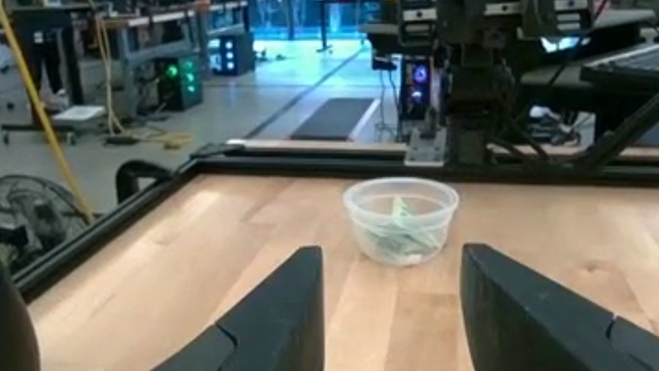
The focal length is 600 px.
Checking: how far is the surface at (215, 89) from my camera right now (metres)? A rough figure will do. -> 5.6 m.
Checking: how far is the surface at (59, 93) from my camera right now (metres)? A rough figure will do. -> 4.9 m.
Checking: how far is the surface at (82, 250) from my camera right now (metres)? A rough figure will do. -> 0.6 m.
